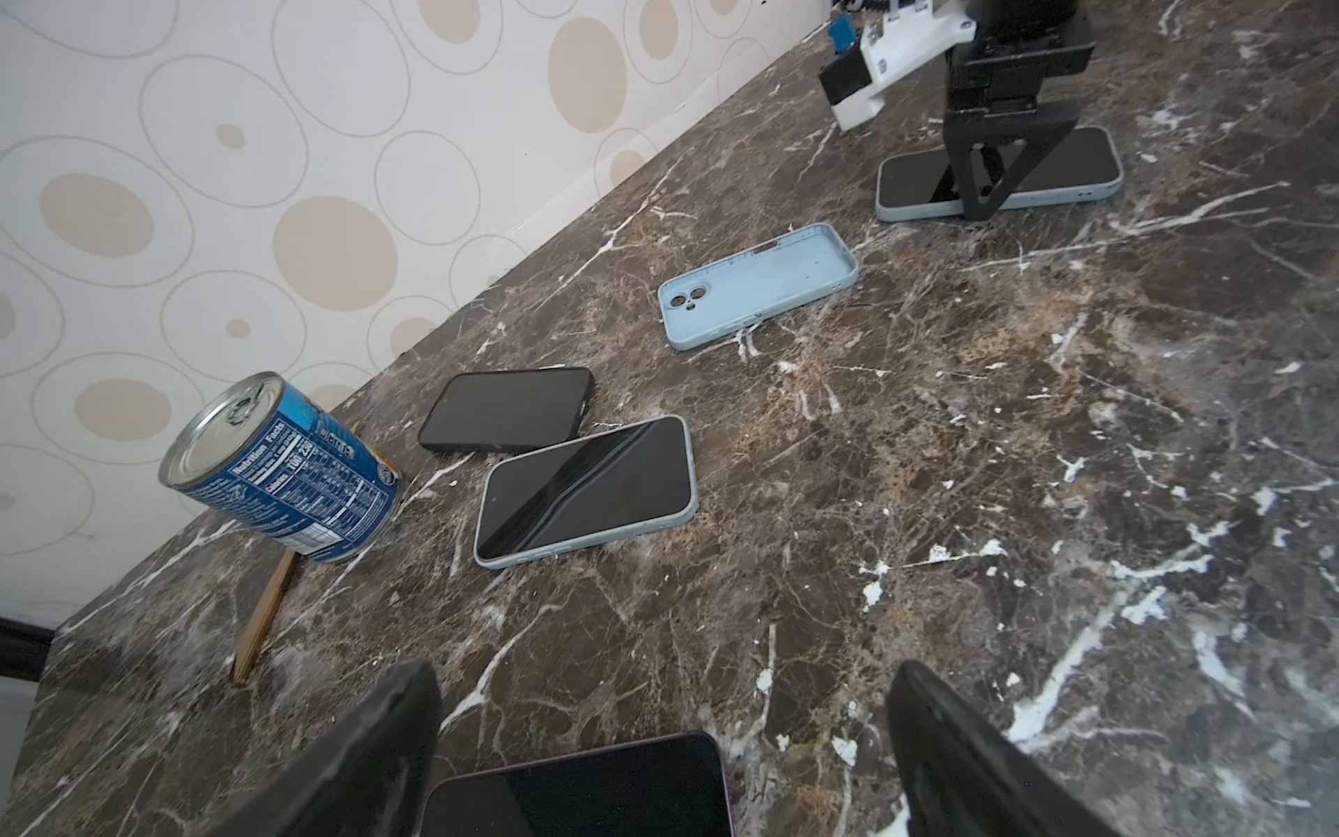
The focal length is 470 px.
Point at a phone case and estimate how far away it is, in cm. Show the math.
Location: (802, 266)
Edges: (663, 320), (847, 248)
Span in pixels = √((847 − 663)² + (320 − 248)²) = 198 px
Physical span ≈ 15.2 cm
Depth = focal length × physical span ÷ span in pixels = 470 × 15.2 ÷ 198 = 36.1 cm
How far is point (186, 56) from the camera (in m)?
0.363
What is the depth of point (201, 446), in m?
0.301
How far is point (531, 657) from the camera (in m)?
0.261
